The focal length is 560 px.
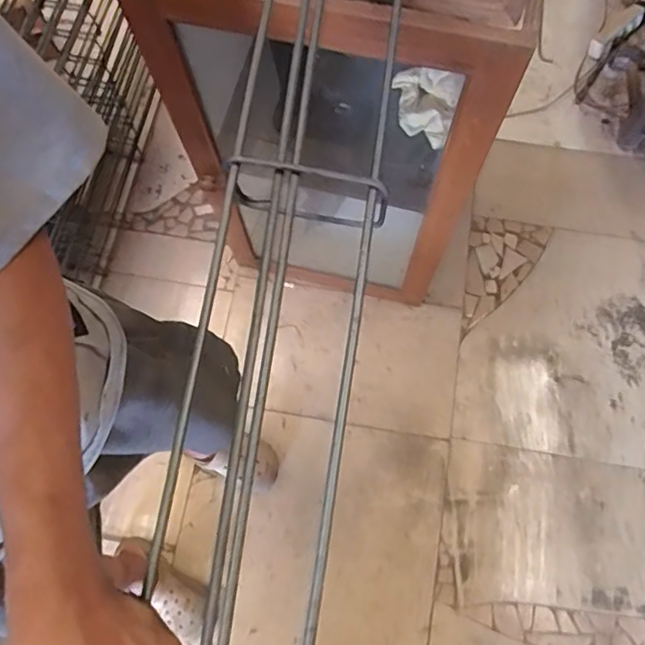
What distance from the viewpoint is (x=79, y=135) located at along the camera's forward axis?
311 mm

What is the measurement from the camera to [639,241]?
1540mm

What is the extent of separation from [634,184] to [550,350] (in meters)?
0.557

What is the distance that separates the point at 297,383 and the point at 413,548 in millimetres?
481

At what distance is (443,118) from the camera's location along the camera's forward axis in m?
1.107

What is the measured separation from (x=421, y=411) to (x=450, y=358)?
159 millimetres

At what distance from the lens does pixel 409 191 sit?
0.961m

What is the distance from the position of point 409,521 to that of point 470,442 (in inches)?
9.59

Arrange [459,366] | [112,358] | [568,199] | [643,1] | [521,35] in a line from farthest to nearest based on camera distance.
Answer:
[643,1] → [568,199] → [459,366] → [521,35] → [112,358]

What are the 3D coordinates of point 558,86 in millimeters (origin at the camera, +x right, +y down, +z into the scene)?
(719, -717, 1694)

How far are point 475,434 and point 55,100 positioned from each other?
127.8cm

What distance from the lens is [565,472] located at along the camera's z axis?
1.354 m

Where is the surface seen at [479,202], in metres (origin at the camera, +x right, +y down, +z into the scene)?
(0.452, -0.343, 1.601)

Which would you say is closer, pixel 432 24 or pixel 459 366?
pixel 432 24

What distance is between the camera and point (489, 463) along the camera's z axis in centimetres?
136.4

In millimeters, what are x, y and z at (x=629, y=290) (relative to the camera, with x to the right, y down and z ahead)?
(818, -84, 1489)

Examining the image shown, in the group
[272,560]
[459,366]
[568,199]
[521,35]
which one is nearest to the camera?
[521,35]

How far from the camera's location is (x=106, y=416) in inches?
19.21

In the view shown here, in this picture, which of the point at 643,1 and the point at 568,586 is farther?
the point at 643,1

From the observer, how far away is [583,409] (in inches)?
55.57

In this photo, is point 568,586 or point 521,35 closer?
point 521,35

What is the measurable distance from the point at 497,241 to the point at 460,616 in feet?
3.128

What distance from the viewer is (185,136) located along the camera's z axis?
0.947m
